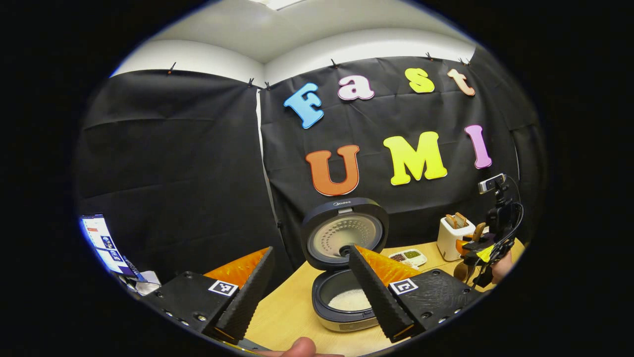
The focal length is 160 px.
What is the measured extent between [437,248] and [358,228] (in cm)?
45.3

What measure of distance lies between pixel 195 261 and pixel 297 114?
3.768 ft

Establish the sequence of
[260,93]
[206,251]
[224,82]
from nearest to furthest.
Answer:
1. [206,251]
2. [224,82]
3. [260,93]

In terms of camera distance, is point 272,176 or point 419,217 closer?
point 419,217

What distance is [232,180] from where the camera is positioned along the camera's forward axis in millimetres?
805

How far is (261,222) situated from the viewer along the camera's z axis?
907 mm

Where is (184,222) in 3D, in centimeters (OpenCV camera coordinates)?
(-62.1, 23.8, 53.5)

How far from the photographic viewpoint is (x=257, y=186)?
3.079 feet

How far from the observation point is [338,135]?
0.880 metres

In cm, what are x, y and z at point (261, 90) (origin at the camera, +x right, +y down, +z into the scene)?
(-43.0, -79.3, 103.3)

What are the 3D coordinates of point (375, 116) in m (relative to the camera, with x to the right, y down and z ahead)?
(0.338, -0.402, 0.794)

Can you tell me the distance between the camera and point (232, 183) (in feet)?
2.631

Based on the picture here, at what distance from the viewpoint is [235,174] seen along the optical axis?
2.711 ft

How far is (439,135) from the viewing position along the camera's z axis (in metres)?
0.650

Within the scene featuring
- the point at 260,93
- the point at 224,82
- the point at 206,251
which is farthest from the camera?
the point at 260,93

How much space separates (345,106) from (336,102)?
70 millimetres

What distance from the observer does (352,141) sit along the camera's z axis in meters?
0.852

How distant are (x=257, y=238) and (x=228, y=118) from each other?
0.862 meters

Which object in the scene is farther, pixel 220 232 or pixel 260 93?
pixel 260 93

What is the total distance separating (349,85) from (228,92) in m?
0.810

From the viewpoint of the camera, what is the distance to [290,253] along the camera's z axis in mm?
1018

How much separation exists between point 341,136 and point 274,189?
0.578 metres

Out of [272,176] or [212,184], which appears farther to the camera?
[272,176]
